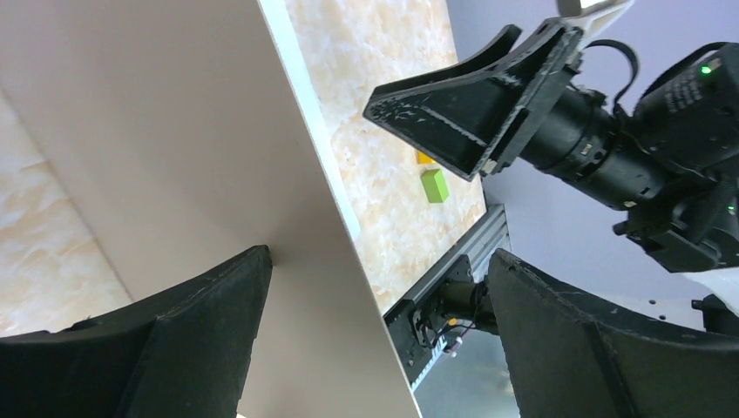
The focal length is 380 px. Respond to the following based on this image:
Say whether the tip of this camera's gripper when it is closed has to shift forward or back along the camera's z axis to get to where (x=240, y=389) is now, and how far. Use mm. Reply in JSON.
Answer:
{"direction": "back", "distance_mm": 29}

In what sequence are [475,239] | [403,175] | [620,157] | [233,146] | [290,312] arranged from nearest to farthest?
[233,146] → [290,312] → [620,157] → [403,175] → [475,239]

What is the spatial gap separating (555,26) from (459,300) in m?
0.470

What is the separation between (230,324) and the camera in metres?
0.111

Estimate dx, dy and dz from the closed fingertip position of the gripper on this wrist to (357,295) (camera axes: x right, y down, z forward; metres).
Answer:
(-0.007, 0.015, 0.000)

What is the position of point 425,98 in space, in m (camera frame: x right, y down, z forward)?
(0.030, -0.067, 0.229)

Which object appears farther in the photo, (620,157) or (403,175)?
(403,175)

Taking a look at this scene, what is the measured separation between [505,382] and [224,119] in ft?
2.928

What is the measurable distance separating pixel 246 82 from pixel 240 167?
3.2 centimetres

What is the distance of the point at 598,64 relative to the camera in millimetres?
651

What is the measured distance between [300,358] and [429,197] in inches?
18.38

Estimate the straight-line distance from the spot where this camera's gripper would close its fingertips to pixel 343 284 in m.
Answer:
0.017

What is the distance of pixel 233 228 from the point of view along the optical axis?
6.24 inches

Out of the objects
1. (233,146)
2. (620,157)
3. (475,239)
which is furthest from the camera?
(475,239)

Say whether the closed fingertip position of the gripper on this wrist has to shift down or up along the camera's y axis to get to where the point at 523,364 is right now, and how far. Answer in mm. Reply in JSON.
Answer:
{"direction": "down", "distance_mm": 27}

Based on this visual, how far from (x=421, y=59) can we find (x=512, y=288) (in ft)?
1.844

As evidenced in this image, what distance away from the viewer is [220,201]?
0.156 m

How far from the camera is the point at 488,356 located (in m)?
0.783

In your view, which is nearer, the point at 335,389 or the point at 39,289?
the point at 335,389

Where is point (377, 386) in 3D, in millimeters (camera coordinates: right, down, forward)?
(1, 80, 169)

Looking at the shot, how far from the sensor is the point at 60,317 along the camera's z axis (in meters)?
0.258

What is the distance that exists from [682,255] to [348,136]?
355mm

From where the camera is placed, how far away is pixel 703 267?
25.9 centimetres

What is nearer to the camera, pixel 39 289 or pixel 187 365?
pixel 187 365

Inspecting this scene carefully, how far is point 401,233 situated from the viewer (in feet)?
1.851

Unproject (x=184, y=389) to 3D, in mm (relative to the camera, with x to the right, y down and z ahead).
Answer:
(-44, 41, 85)

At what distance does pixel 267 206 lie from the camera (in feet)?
0.481
